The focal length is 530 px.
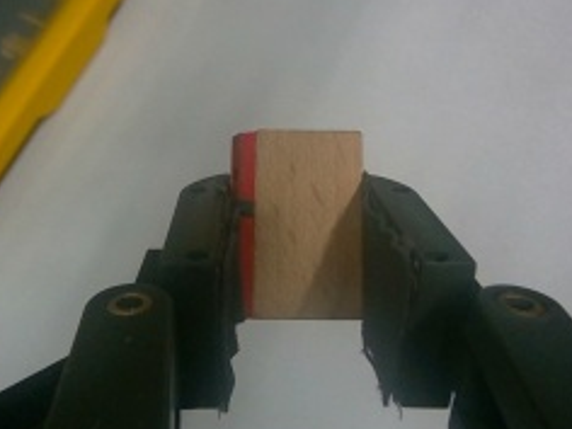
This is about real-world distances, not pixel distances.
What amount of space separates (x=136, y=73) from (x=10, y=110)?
2.51 inches

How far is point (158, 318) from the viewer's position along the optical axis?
0.065 m

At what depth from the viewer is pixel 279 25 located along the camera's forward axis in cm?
26.6

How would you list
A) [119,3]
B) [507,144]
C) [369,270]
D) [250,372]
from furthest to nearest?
1. [119,3]
2. [507,144]
3. [250,372]
4. [369,270]

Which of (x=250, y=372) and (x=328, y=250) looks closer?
(x=328, y=250)

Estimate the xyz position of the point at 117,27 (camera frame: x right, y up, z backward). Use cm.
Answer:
(-8.9, 9.9, -27.0)

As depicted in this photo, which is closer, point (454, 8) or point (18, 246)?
point (18, 246)

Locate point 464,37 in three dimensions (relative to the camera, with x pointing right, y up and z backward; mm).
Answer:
(85, 85, -259)

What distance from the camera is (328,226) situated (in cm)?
8.8

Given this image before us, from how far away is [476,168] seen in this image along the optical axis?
0.794ft

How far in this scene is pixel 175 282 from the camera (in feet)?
0.228

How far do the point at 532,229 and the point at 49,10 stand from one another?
0.786ft

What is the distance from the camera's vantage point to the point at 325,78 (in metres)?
0.257

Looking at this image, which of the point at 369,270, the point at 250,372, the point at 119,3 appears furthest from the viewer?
the point at 119,3

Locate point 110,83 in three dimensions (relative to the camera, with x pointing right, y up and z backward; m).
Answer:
(-0.090, 0.067, -0.262)

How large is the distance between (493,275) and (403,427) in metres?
0.073

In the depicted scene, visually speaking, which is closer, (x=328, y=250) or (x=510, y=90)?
(x=328, y=250)

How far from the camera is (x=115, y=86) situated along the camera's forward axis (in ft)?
0.858

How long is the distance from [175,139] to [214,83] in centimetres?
3.4

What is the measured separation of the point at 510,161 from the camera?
9.53 inches

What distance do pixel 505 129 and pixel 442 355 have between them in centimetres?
19.9

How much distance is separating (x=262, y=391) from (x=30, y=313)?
0.367 ft

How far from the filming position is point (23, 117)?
0.237 meters
